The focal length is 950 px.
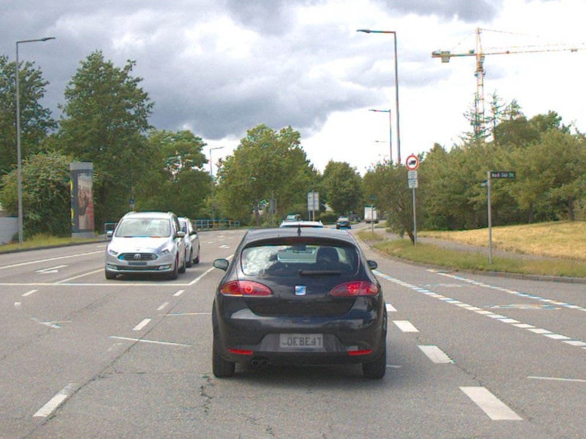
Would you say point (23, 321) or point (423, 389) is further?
point (23, 321)

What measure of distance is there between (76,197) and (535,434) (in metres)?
56.1

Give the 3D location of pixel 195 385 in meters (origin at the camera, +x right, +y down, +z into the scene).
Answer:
(-0.93, 1.52, 9.15)

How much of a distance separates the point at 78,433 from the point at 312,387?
2631 millimetres

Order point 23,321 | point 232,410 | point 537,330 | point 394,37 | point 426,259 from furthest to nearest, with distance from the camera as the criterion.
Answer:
point 394,37, point 426,259, point 23,321, point 537,330, point 232,410

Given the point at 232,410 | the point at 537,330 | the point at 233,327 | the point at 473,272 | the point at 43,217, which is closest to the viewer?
the point at 232,410

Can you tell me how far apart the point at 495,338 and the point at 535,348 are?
125cm

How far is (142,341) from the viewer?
1248 centimetres

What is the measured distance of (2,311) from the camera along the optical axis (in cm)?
1656

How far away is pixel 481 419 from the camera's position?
758 cm

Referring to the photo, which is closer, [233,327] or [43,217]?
[233,327]

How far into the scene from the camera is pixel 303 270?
9.23m

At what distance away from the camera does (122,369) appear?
33.2ft

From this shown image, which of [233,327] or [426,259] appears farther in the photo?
[426,259]

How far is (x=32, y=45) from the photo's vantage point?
4785cm

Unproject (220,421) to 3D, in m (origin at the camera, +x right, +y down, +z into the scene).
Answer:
(-0.57, 1.52, 7.57)

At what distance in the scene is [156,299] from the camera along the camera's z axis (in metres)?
19.1

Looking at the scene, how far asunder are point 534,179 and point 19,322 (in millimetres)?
41814

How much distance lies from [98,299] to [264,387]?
10.7 metres

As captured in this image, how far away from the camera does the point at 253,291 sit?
28.4 ft

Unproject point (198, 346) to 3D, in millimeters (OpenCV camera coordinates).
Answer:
(-1181, 1516, 11907)

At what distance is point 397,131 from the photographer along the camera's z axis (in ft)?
155

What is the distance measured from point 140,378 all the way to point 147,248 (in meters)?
14.8
